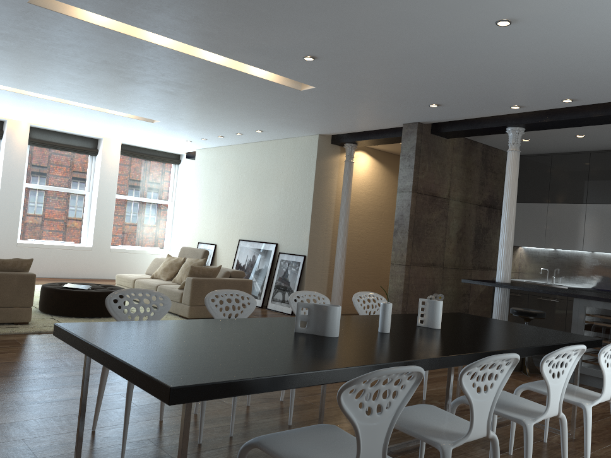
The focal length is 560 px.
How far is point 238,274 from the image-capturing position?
827 cm

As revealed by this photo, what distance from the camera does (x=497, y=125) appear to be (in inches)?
278

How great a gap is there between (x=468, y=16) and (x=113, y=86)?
15.9 feet

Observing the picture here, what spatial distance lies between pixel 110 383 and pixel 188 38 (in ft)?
10.2

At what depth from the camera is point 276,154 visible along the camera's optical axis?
1003 cm

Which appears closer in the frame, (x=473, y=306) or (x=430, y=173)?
(x=430, y=173)

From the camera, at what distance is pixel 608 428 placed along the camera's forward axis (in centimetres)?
433

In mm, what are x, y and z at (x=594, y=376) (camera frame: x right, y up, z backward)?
(2958, -1510, -5718)

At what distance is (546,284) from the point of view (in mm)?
8557

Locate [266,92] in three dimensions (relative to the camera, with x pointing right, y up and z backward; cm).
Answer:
(-48, 167, -685)

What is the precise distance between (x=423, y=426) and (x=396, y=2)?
2914 millimetres

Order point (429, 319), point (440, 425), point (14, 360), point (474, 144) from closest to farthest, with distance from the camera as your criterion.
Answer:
point (440, 425) → point (429, 319) → point (14, 360) → point (474, 144)

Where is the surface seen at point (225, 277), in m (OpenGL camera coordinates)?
(-1.16, -0.71, -8.12)

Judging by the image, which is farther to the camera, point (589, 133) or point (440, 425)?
point (589, 133)

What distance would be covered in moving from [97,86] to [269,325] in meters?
5.41

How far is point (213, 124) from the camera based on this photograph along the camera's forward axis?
923 cm

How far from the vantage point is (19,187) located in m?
10.9

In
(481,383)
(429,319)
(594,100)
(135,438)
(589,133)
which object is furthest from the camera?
(589,133)

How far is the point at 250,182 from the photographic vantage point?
10.6 m

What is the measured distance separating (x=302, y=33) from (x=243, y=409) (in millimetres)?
3083

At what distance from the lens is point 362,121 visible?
795cm

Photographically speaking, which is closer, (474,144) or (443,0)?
(443,0)

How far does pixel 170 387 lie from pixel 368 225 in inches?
332
